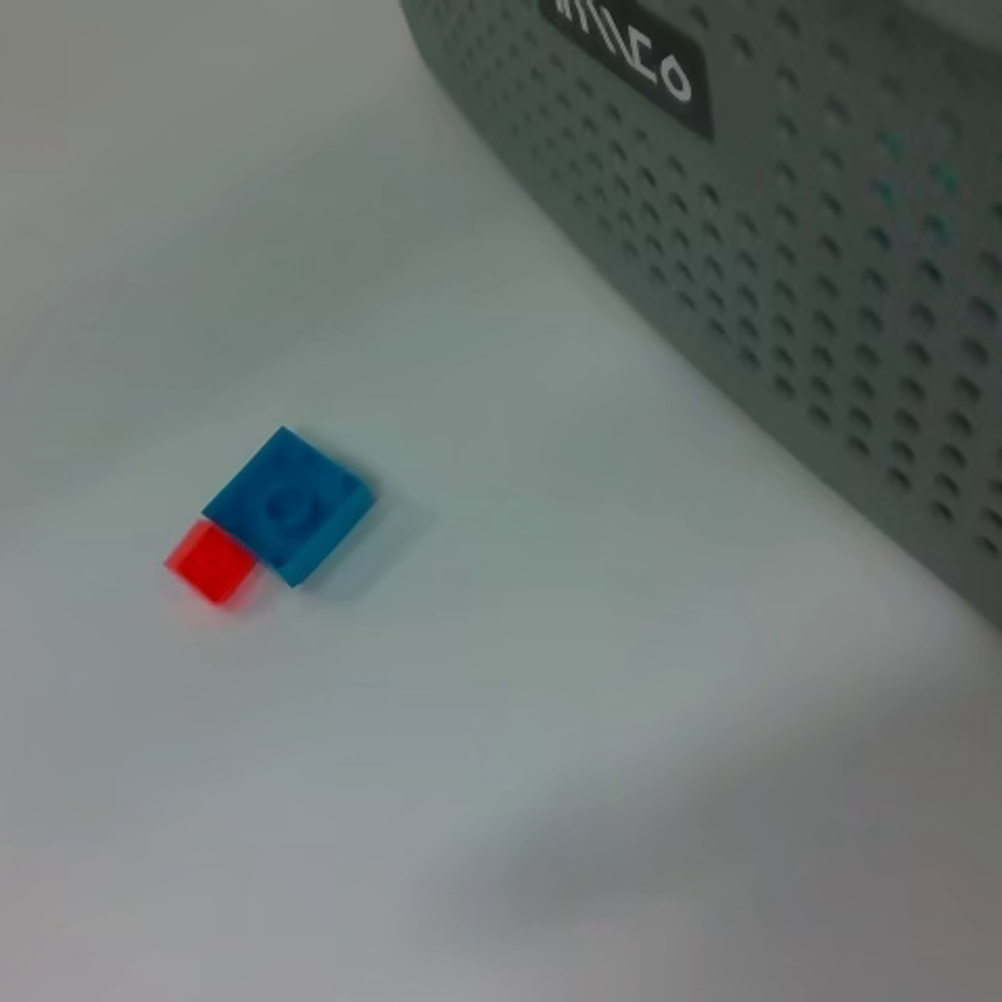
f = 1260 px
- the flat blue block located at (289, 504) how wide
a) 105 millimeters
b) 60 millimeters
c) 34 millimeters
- c) 34 millimeters
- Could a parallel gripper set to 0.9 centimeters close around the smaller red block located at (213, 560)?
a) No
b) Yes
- a) No
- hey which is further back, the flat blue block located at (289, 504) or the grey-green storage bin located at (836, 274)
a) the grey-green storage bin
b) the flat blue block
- b) the flat blue block
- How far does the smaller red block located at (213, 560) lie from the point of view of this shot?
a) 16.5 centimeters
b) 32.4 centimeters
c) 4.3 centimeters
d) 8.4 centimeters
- b) 32.4 centimeters
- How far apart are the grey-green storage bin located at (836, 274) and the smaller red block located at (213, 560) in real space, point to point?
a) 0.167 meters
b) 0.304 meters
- a) 0.167 meters
